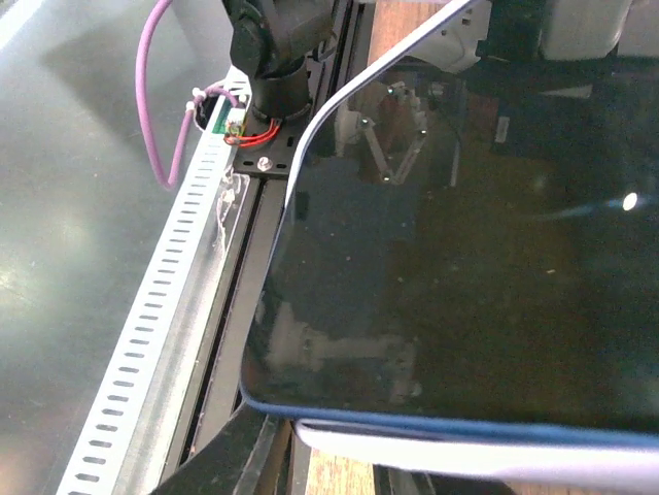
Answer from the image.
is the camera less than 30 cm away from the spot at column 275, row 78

no

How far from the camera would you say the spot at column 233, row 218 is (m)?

I'd say 0.391 m.

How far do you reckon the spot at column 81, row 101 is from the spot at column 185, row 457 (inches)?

Straight line: 17.1 in.

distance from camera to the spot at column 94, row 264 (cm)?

I'd say 37.2 cm.

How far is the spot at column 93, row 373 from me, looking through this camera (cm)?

Roughly 32.1 cm.

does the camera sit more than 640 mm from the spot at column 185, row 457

no

